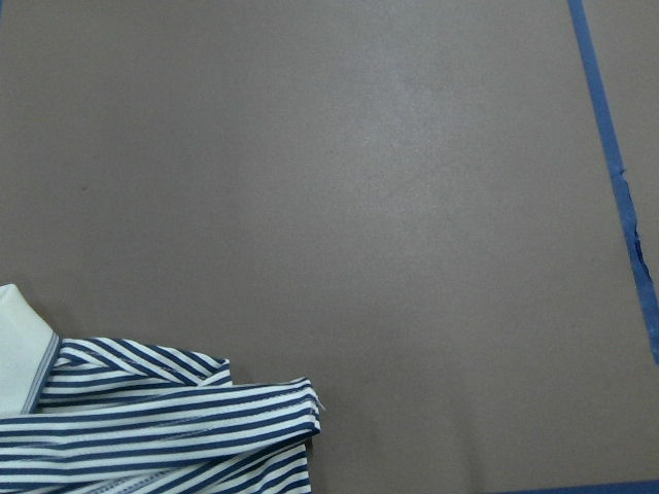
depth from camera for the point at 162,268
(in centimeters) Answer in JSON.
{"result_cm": 27.5}
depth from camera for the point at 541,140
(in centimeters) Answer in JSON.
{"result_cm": 29.9}
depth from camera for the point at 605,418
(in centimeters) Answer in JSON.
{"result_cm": 25.3}
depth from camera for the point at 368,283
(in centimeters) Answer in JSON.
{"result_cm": 27.3}
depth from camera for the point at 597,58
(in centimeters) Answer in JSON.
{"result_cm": 31.6}
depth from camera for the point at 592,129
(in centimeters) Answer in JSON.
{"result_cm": 30.1}
